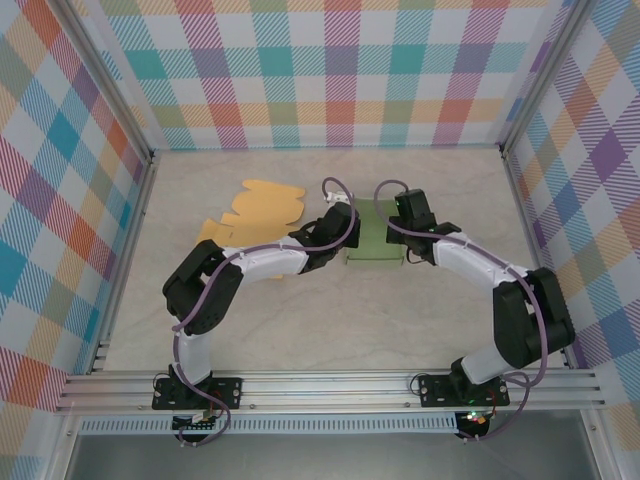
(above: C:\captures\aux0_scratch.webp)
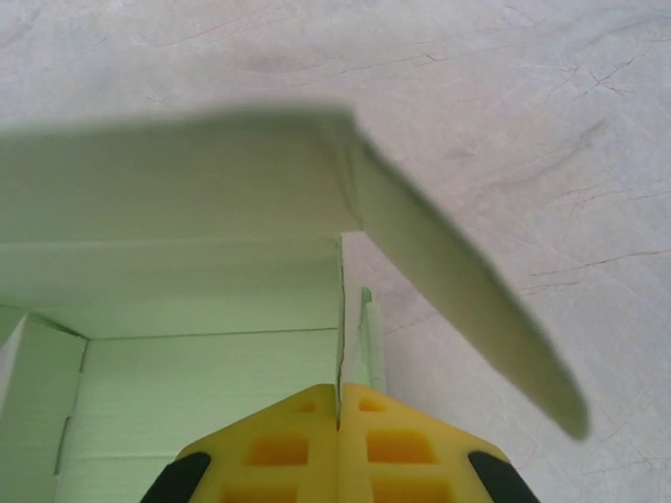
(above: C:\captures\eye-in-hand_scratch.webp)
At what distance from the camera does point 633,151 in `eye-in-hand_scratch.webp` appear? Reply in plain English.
The depth is 201 mm.
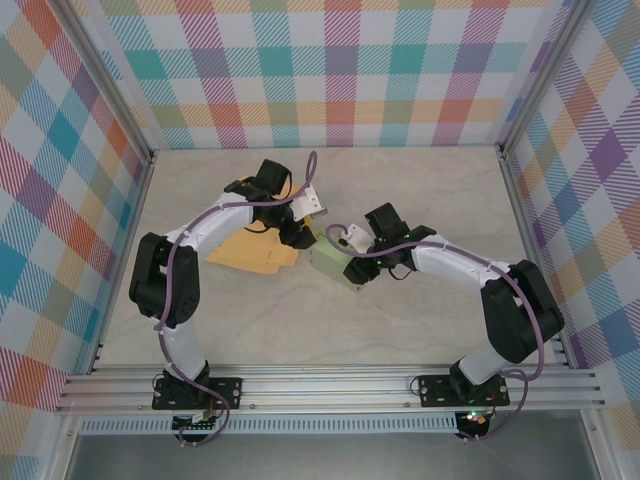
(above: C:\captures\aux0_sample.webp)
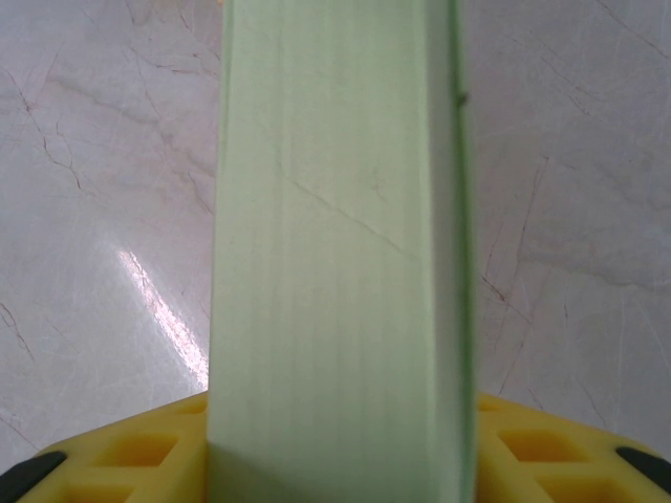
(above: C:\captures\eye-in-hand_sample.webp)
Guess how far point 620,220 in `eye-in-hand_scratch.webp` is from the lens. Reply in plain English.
The camera is 194 mm from point 620,220 in `eye-in-hand_scratch.webp`.
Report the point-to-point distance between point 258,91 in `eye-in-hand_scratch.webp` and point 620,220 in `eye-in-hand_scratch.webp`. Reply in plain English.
I'd say 199 mm.
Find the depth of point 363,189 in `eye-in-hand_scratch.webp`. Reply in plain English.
Around 212 mm.
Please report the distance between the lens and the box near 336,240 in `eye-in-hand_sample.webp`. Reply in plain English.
67 mm, roughly.
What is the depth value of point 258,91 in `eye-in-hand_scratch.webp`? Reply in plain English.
I'd estimate 236 mm.
